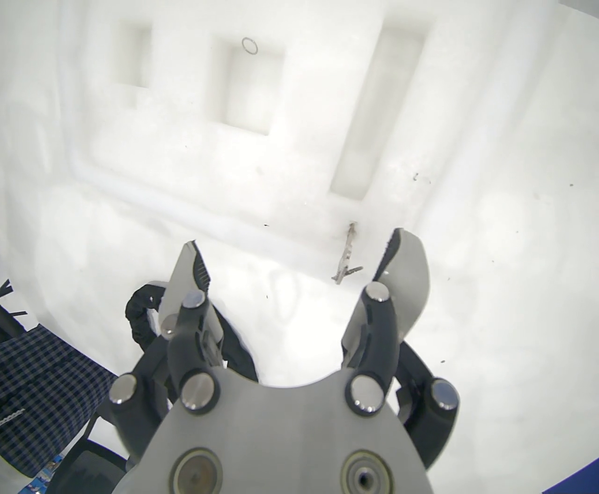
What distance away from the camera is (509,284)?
0.512 feet

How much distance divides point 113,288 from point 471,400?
1.486 ft

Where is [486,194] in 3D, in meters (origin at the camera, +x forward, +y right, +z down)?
(0.142, 0.131, -0.030)

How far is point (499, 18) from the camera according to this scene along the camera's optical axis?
0.278 feet

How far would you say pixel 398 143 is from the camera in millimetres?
121

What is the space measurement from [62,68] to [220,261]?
0.210 meters

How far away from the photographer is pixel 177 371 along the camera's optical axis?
0.063 meters

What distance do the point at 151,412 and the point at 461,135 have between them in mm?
171

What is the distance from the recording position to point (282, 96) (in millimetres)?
133

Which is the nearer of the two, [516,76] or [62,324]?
[516,76]

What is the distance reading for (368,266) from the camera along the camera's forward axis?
0.477 ft

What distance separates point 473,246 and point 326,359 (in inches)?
6.95

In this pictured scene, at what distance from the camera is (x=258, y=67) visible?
0.132m

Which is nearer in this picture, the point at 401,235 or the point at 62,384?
the point at 401,235

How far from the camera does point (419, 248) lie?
8.9 centimetres

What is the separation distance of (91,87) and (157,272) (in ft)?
0.635

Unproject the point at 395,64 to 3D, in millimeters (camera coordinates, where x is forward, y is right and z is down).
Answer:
(110, 54, -90)

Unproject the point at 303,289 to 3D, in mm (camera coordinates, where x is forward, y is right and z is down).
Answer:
(216, 11, 49)

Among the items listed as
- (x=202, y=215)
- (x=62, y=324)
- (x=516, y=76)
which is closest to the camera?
(x=516, y=76)

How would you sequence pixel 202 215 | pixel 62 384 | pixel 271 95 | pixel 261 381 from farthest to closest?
1. pixel 62 384
2. pixel 261 381
3. pixel 202 215
4. pixel 271 95

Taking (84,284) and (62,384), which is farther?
(62,384)

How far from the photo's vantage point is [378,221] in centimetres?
13.8

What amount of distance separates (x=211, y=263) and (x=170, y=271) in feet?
0.212
